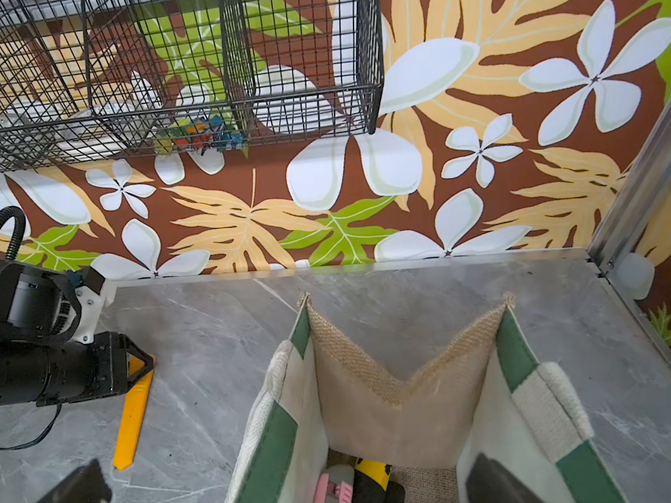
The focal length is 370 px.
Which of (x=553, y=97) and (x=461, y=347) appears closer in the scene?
(x=461, y=347)

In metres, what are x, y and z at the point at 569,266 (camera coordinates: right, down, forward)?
(0.330, 0.023, 0.602)

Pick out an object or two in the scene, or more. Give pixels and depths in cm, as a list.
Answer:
- tan pouch (397, 414): 24.8 cm

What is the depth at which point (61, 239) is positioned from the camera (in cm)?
56.7

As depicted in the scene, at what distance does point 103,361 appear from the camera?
0.373m

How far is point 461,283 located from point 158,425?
45.8 centimetres

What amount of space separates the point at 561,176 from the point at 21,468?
30.78 inches

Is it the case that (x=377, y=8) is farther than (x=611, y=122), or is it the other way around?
(x=611, y=122)

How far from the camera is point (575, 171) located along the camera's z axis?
22.28 inches

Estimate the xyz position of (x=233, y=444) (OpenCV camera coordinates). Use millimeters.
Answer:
(-121, 211, 413)

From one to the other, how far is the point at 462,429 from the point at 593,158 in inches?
16.00

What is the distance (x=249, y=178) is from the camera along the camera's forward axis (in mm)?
528

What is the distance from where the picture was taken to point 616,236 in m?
0.609

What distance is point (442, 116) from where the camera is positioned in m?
0.498

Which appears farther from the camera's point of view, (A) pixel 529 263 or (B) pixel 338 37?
(A) pixel 529 263

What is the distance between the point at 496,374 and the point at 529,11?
36.2 cm

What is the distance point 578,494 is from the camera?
202 millimetres

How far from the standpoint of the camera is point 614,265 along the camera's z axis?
2.093 feet
